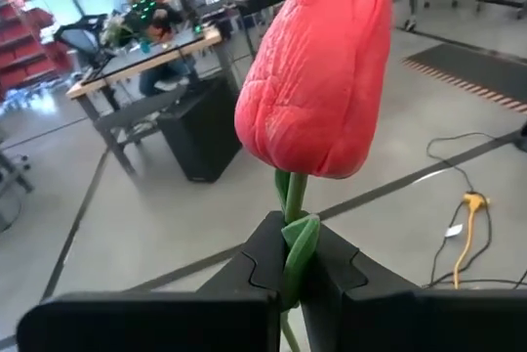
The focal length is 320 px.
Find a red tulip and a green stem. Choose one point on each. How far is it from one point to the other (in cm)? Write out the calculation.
Red tulip: pixel (309, 97), depth ≈ 7.3 cm
Green stem: pixel (297, 189), depth ≈ 9.0 cm
Offset across the image ≈ 2.2 cm
Depth offset = 9.0 - 7.3 = 1.7 cm
Distance = √(offset across the image² + depth offset²) = √(2.2² + 1.7²) = 2.8 cm
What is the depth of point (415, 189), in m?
1.720
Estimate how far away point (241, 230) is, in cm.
187.3
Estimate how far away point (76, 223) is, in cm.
249.6
